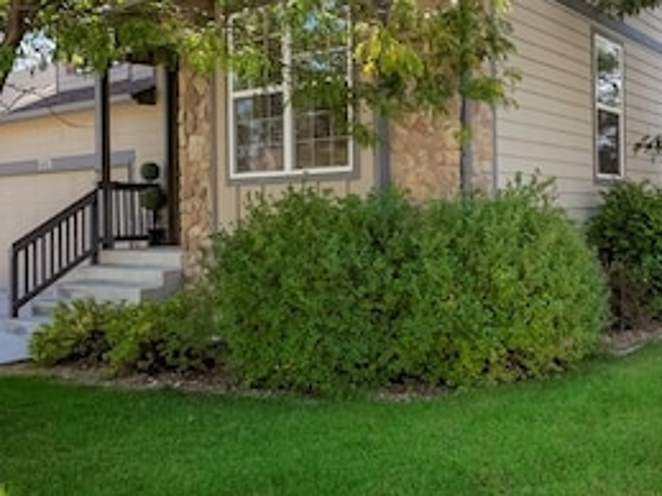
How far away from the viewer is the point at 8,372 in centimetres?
874

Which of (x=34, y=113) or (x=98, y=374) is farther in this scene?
(x=34, y=113)

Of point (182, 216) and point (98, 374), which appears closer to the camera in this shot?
point (98, 374)

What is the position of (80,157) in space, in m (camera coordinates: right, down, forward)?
(-4.16, -1.58, 15.08)

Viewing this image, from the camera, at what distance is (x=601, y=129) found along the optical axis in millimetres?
10243

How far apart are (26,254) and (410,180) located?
6.33m

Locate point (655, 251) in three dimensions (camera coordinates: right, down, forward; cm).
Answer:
(384, 5, 911)

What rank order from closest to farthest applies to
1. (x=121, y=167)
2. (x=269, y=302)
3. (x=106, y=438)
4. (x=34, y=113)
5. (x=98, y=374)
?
(x=106, y=438) → (x=269, y=302) → (x=98, y=374) → (x=121, y=167) → (x=34, y=113)

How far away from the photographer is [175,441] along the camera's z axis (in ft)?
18.7

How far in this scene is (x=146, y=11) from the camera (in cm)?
682

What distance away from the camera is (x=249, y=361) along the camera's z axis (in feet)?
23.4

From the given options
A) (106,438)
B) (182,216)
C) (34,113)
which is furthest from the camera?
(34,113)

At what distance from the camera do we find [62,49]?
20.5ft

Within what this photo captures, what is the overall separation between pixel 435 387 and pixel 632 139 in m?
5.90

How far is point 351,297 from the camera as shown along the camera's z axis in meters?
6.68

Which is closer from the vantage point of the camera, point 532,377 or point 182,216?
point 532,377

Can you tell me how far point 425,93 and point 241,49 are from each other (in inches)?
60.8

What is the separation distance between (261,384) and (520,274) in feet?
7.85

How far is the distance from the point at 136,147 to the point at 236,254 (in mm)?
6957

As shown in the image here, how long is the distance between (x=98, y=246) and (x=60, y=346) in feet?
10.6

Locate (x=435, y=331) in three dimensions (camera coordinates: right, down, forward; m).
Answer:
(0.86, 0.66, 6.49)

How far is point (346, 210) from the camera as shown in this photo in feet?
23.1

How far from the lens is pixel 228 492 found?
4559 millimetres
